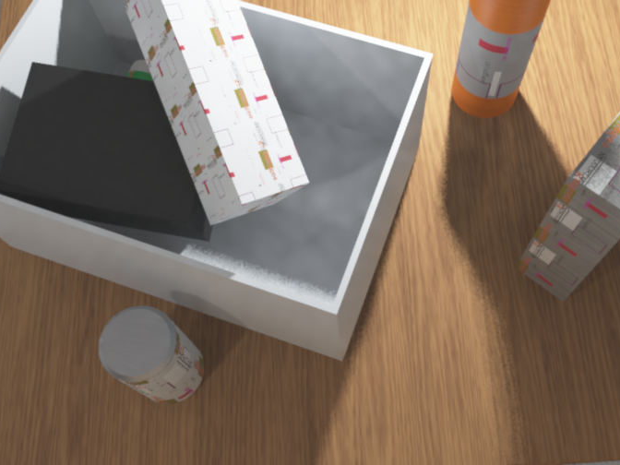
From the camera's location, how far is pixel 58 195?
0.639 m

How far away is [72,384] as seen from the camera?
2.358ft

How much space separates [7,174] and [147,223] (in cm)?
12.7

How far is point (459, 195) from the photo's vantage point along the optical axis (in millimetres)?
769

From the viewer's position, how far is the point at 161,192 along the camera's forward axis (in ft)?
2.072

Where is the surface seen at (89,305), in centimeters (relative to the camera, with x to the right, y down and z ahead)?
(-23.0, 7.6, 74.9)

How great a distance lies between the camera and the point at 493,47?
68.8 centimetres

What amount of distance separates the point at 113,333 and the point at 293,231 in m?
0.231

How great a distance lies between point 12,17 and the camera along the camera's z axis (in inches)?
35.58

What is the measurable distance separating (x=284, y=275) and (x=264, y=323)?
81 millimetres

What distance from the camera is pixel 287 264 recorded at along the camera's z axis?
0.748m

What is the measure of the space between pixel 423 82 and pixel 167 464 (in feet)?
1.417

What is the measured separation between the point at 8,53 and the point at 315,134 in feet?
1.050

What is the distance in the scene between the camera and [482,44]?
27.32 inches

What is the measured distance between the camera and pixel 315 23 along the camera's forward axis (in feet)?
2.166

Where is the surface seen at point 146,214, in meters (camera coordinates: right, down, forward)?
(-0.143, -0.016, 0.628)

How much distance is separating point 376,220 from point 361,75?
169 mm

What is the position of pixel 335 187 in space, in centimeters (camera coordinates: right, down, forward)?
(2.8, -5.0, 77.9)
